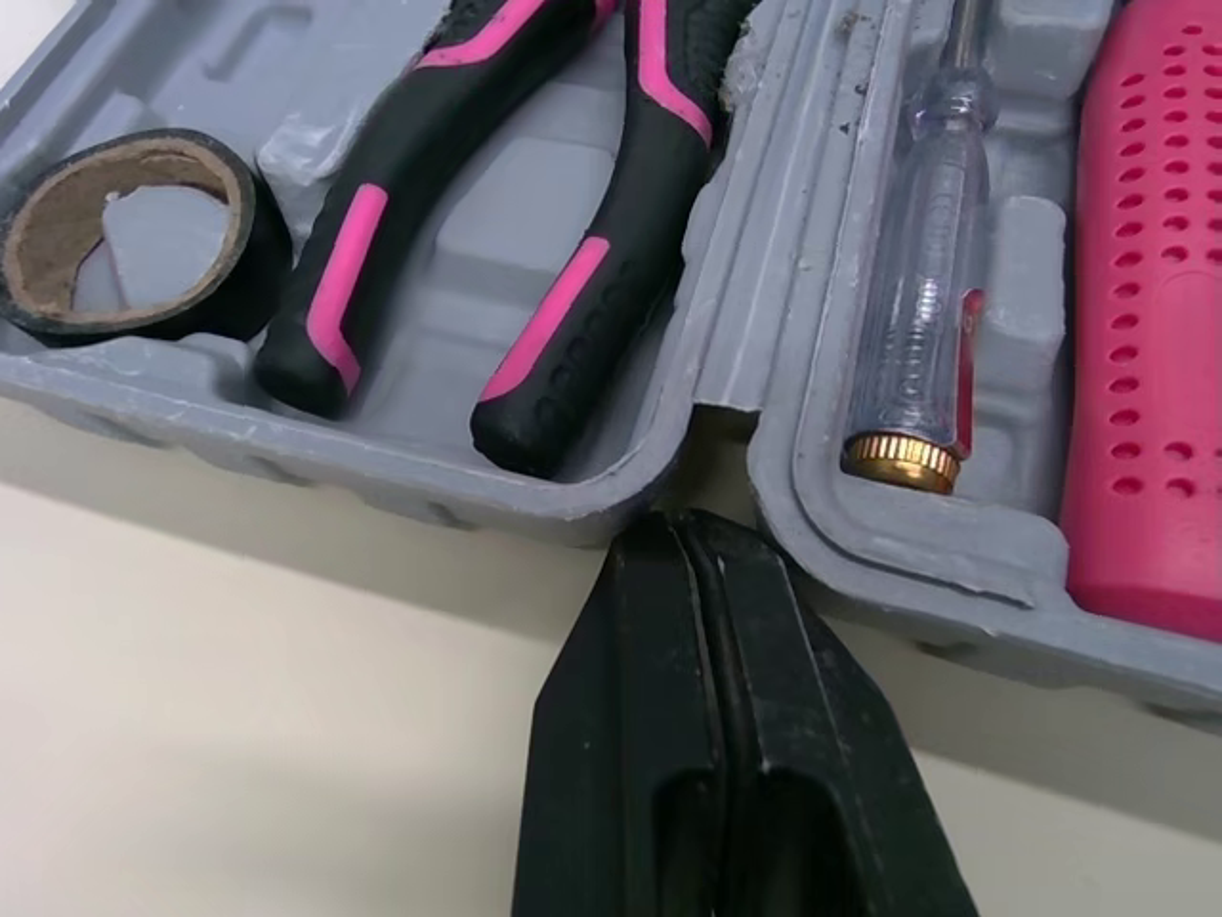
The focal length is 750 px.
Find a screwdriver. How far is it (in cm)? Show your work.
Pixel: (919, 287)
Endpoints: (883, 236), (985, 252)
Size in the image = √((985 − 883)² + (252 − 236)²) = 103 px
Actual size ≈ 1.4 cm
Depth = focal length × actual size / size in the image = 750 × 1.4 / 103 = 10.2 cm
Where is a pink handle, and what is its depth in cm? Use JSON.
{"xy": [1146, 323], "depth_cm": 8.8}
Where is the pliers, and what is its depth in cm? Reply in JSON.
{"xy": [571, 323], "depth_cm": 9.1}
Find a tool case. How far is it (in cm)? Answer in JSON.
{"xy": [478, 486], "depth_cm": 8.2}
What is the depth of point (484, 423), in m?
0.089
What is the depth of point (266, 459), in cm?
9.2
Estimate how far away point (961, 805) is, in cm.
8.5
